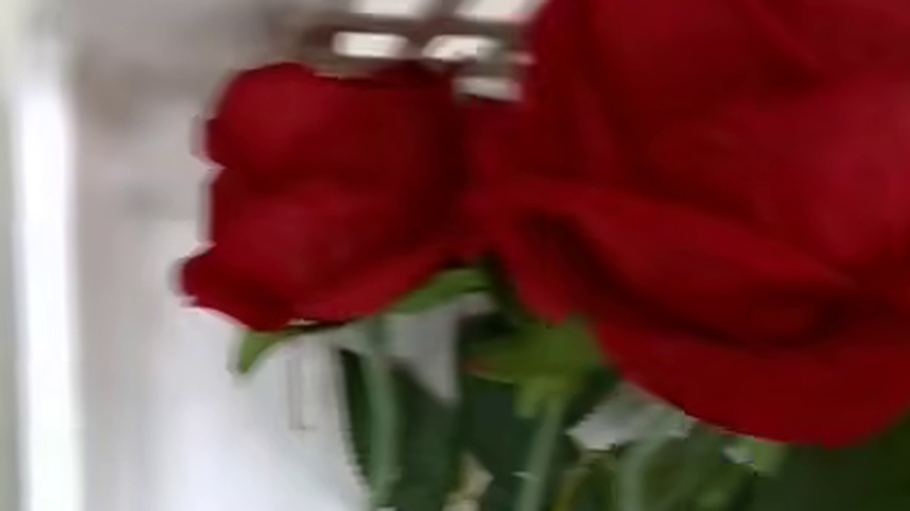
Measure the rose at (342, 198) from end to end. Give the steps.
Real size ≈ 5.9 cm
Opposite edges: (211, 198), (460, 198)
Size in pixels = 460 - 211 = 249 px
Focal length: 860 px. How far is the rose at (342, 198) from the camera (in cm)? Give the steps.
Distance from the camera = focal length · real size / size in pixels = 860 · 5.9 / 249 = 20.4 cm
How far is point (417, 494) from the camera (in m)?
0.244
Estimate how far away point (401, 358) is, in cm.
25.4
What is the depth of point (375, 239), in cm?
19.3
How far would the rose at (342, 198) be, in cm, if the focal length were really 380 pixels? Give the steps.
Distance from the camera = focal length · real size / size in pixels = 380 · 5.9 / 249 = 9.0 cm
